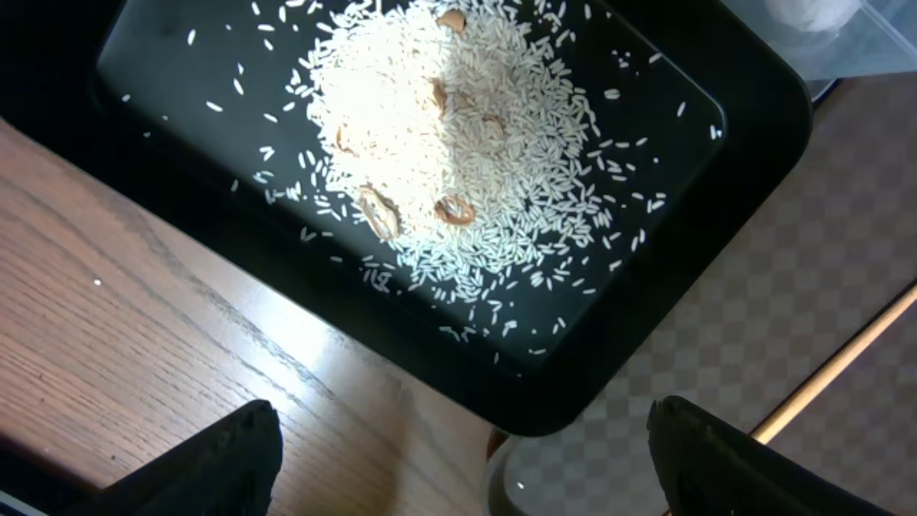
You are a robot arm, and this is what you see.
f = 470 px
How big is the sideways gap from the hand to the black tray located at <724, 73>, and which way? A rough figure will do. Say it as you would aloud. -> Right by eleven centimetres
In the camera's picture, would you move the gripper up or down to point at the black tray located at <724, 73>? -> Up
fingertips to the black tray located at <724, 73>, forward component along the approach axis only? A rough figure will do. Say it as you would aloud. -> Fourteen centimetres
